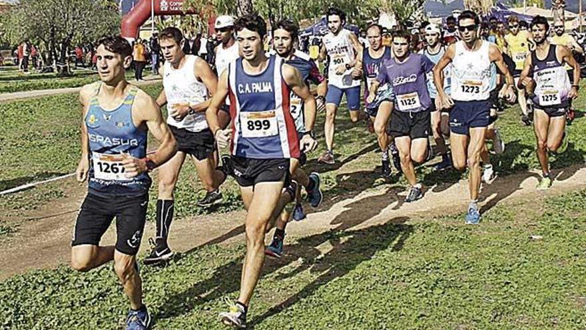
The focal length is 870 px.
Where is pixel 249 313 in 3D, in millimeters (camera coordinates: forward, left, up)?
(6070, 304, -1034)

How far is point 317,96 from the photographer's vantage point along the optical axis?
9.23 metres

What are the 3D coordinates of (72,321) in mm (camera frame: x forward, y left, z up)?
(6094, 1538, -1089)

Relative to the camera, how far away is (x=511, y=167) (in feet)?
37.7

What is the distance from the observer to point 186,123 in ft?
27.5

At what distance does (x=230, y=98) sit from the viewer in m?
6.43

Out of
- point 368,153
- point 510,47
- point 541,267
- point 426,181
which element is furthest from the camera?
point 510,47

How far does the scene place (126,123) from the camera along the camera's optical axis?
5.61 metres

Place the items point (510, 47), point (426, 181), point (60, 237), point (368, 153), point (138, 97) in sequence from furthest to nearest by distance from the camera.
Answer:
point (510, 47) → point (368, 153) → point (426, 181) → point (60, 237) → point (138, 97)

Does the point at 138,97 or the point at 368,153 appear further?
the point at 368,153

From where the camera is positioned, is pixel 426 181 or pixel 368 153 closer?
pixel 426 181

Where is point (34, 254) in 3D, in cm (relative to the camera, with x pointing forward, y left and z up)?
(811, 240, -83)

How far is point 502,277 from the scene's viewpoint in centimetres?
669

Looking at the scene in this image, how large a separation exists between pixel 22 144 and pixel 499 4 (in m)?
32.3

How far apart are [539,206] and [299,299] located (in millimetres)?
3830

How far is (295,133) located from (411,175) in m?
3.59

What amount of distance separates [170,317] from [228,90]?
169cm

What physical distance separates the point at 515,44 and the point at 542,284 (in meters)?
11.8

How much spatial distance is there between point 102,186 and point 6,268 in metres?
2.41

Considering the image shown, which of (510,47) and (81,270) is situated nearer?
(81,270)

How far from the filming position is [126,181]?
570 cm

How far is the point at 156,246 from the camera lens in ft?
24.5

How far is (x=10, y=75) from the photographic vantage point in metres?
44.6
